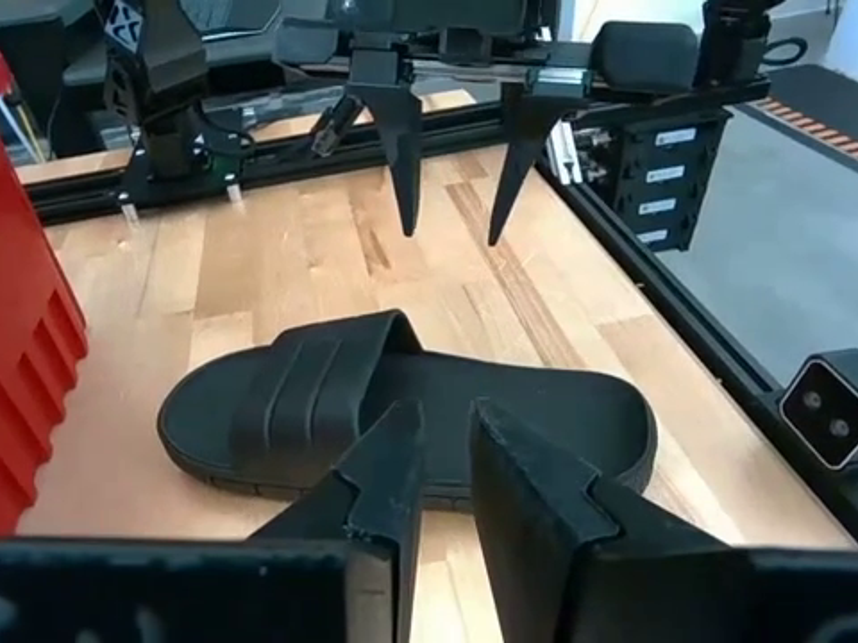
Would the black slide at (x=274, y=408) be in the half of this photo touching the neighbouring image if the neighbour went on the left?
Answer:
Yes.
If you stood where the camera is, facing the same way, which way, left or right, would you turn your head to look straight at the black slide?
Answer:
Left.
